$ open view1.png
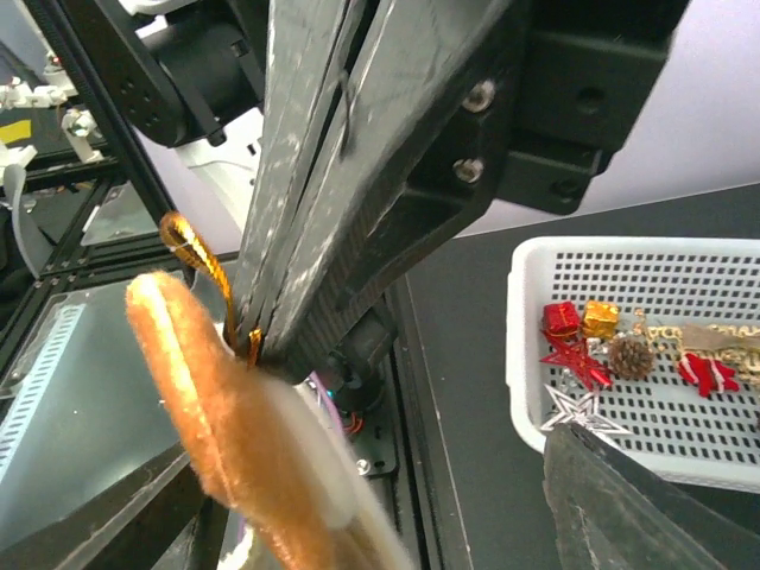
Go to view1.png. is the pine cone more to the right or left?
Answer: right
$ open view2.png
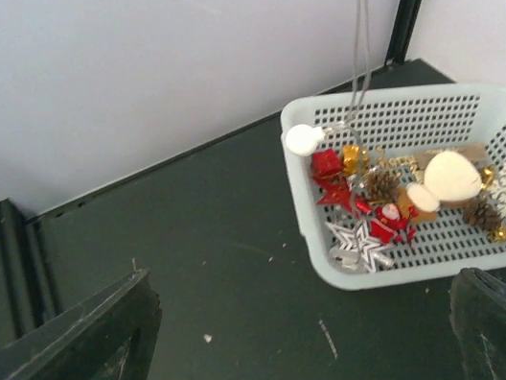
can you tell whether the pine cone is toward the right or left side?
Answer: right
